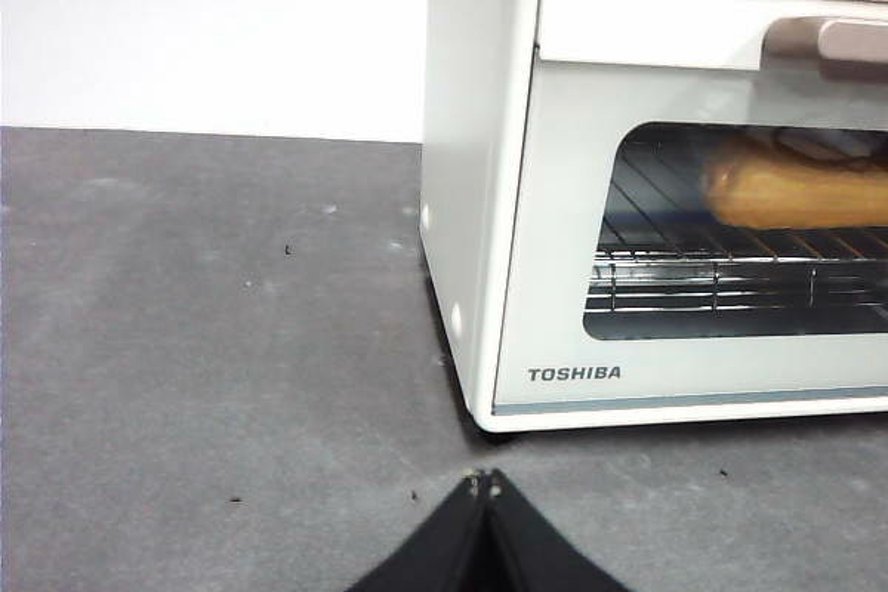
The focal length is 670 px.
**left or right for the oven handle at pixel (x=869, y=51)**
right

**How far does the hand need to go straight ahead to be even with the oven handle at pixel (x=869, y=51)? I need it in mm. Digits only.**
108

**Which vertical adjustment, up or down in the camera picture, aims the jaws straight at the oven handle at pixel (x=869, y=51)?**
up

